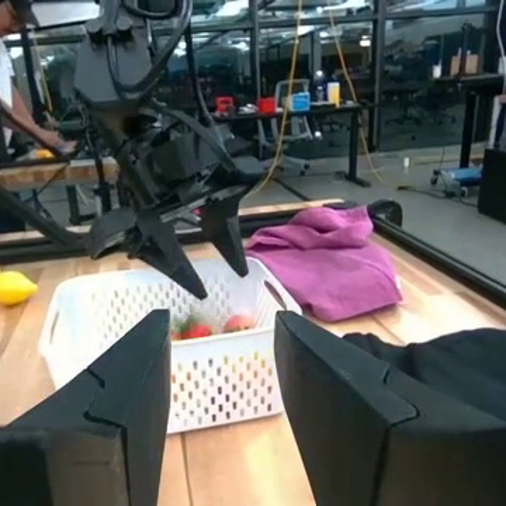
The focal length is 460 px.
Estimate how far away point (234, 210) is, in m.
0.433
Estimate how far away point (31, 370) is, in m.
0.453
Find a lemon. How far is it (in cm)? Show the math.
Location: (13, 288)
Opposite edges: (1, 303), (23, 275)
Size in the image = sqrt((23 - 1)^2 + (303 - 275)^2) = 36 px
Physical size: about 4.4 cm
Depth = focal length * physical size / size in the image = 460 * 4.4 / 36 = 56.2 cm
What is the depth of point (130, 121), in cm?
38.7
